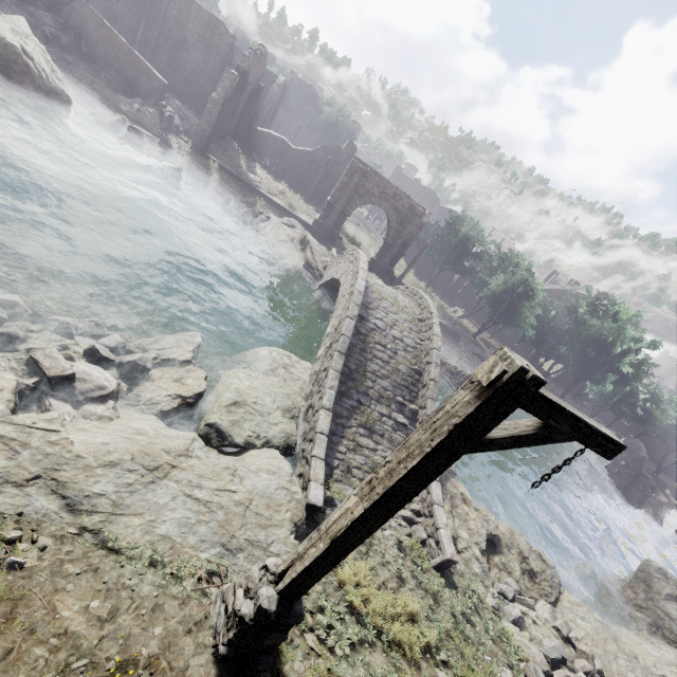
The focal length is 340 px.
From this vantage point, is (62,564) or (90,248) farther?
(90,248)

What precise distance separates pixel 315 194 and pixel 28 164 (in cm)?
2603

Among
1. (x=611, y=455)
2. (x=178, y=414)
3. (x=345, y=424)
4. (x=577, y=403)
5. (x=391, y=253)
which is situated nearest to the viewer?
(x=611, y=455)

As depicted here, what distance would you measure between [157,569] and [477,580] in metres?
8.05

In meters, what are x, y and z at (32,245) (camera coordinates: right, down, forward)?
(-9.26, -2.80, 10.23)

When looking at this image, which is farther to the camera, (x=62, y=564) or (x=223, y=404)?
(x=223, y=404)

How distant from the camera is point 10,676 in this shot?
9.40ft

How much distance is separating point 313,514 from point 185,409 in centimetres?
372

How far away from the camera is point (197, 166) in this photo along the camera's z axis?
23.7 m

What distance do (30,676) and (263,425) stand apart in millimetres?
5643

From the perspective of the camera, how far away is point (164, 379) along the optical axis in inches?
317

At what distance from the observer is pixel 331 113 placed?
57312 millimetres

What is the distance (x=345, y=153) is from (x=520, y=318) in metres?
23.9

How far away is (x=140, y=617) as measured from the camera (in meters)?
3.83

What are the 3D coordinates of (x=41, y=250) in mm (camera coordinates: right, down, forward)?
(-9094, -2707, 10375)

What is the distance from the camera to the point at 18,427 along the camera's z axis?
5.03 m

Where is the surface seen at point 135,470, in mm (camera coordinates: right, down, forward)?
(-3282, 2134, 5484)

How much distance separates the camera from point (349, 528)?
10.3ft

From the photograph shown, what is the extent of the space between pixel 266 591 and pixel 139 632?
145 cm

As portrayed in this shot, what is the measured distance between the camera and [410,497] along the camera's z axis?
2.97 meters

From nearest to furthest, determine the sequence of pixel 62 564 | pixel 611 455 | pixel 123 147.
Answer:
pixel 611 455 → pixel 62 564 → pixel 123 147

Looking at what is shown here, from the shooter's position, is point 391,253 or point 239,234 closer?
point 239,234

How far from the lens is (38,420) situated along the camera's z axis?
530 cm
